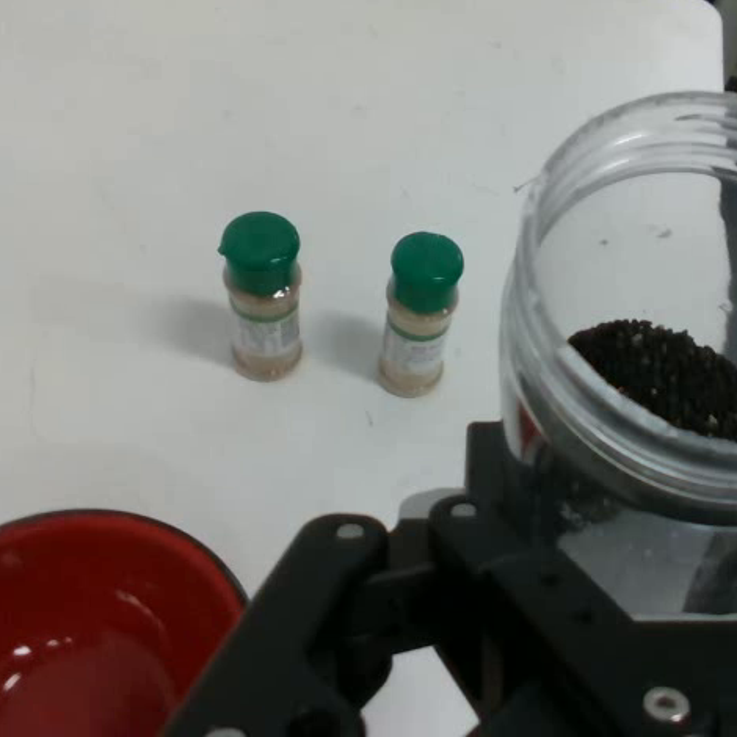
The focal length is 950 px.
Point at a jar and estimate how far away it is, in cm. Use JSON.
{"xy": [262, 275], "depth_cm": 44.9}
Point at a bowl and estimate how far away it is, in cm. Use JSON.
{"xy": [112, 610], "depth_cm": 42.5}
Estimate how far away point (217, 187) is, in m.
0.594
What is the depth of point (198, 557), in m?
0.403
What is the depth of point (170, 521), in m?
0.472
